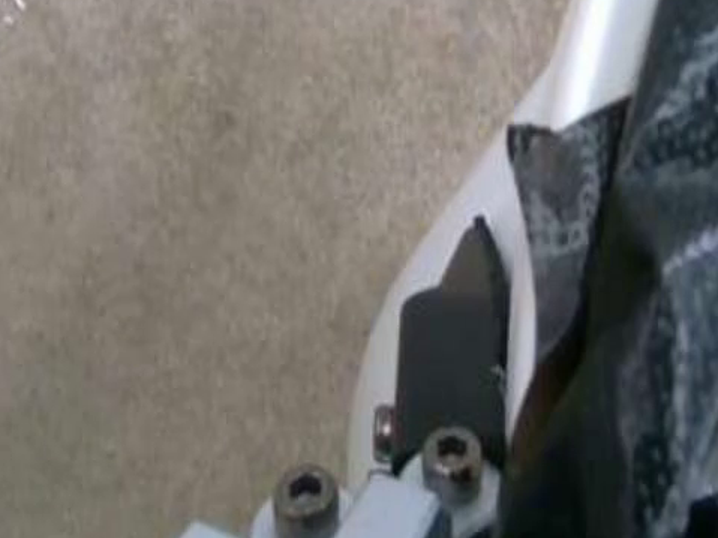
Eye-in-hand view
- Is the point at <261, 236> less than 90 centimeters out from the lens?
- yes
- What's the depth to the point at <131, 201>? Reply in plain English.
- 43.2 centimeters from the camera.
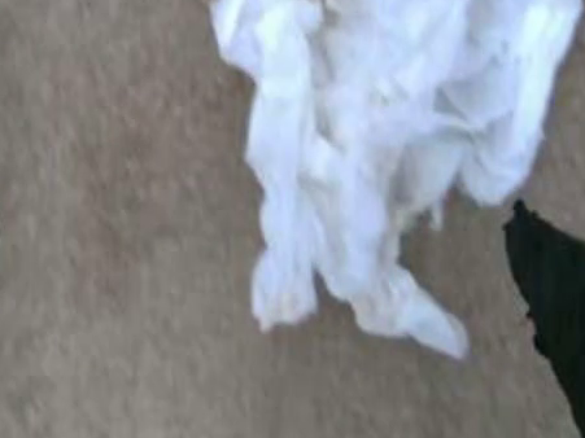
- Is the crumpled tissue at <397, 97> less than 20 centimeters out from the lens?
- yes
- What's the depth to the point at <497, 358>? Reply in plain English.
- 17.4 centimeters from the camera.
